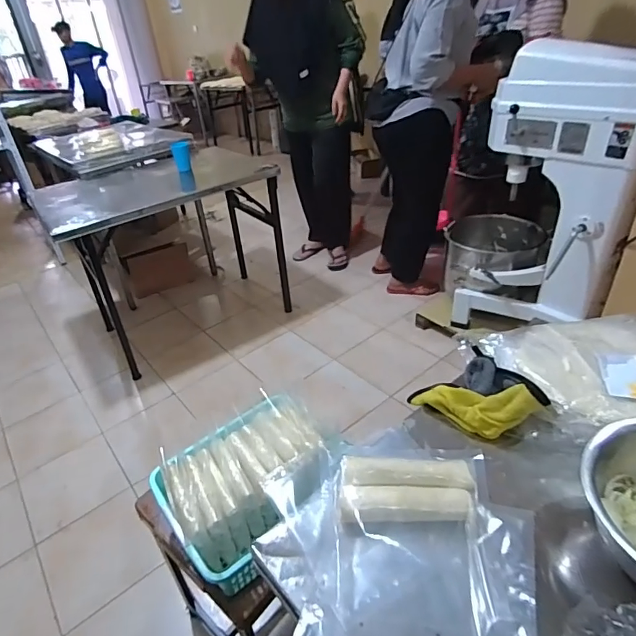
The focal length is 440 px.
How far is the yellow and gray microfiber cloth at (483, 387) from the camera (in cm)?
58.8
